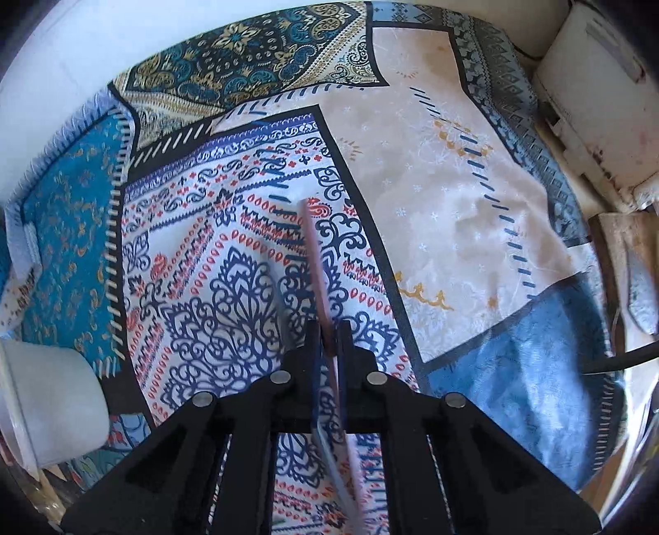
Quick one: depth of the patterned cloth at (230, 288) (metres)? A rough figure will do. -> 0.13
Which object, the surface at (412, 167) or the reddish-brown chopstick at (315, 263), has more distance to the camera? -> surface at (412, 167)
In this image, is the surface at (171, 150) over 0.09 metres away from the camera? -> yes
Give me the range from the camera to the surface at (288, 445). (in metres) A rough figure will do. -> 0.11
Camera-to-surface at (334, 458) range (metres)? A rough figure will do. -> 0.11
How far is the reddish-brown chopstick at (315, 263) away from the surface at (171, 150) (metres)? A rough figure will do. -> 0.16
depth of the surface at (285, 215)
(in metres) A rough figure will do. -> 0.15
